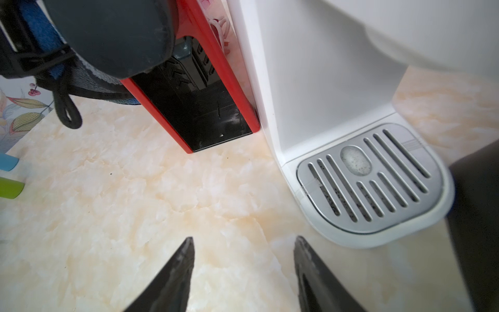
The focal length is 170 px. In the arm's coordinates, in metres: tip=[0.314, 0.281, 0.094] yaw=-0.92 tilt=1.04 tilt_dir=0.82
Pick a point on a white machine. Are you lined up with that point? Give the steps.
White machine: pixel (369, 181)
Where the gripper would land, going straight down: (269, 256)
Offset right in the image ≈ 0.092 m
Offset up in the image ≈ 0.050 m
Image right, in the arm's axes = (cos(yaw), sin(yaw)) = (cos(-0.92), sin(-0.92)) = (0.606, -0.796)
Image up, in the arm's axes = (-sin(yaw), cos(yaw)) = (0.796, 0.606)
Move = offset right × image right + offset up × image up = 0.092 × (0.606, -0.796) + 0.050 × (0.796, 0.606) = (0.096, -0.043) m
New position = tip + move = (0.314, 0.281) + (0.096, -0.043) = (0.410, 0.238) m
Distance to move = √(0.096² + (-0.043)²) = 0.105 m
Lined up (within 0.02 m)? 0.105 ≥ 0.02, so no
